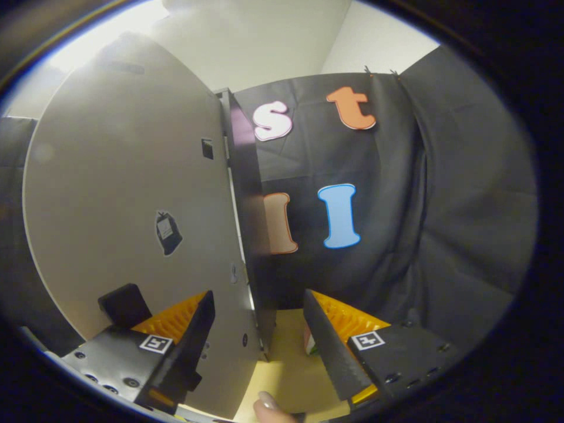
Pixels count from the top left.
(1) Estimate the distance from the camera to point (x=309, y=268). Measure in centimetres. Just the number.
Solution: 82.1
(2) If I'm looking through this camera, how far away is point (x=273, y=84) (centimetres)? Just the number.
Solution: 75.7
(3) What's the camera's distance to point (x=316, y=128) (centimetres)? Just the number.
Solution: 73.5
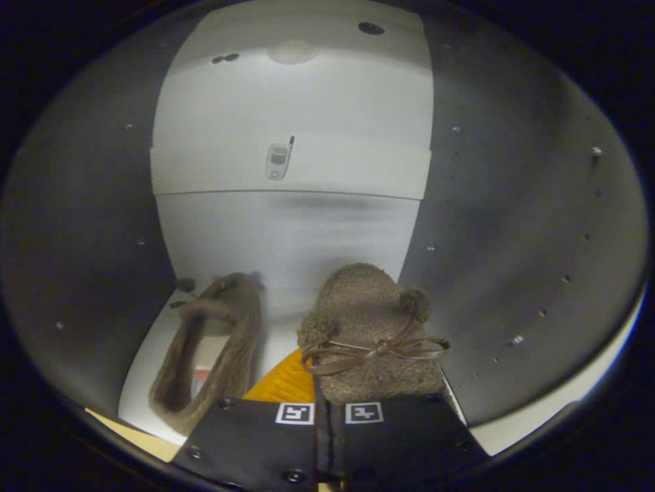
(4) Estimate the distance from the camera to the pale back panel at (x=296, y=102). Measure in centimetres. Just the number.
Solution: 19.2
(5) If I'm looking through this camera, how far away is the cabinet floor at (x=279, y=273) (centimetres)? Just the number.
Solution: 29.9
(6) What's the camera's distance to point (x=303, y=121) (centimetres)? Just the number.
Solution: 20.5
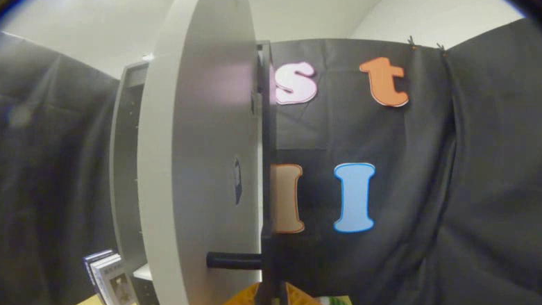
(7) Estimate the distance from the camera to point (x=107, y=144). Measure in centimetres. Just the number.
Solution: 100.4
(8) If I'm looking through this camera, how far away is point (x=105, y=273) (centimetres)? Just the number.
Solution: 53.1
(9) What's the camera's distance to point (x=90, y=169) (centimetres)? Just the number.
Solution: 87.5
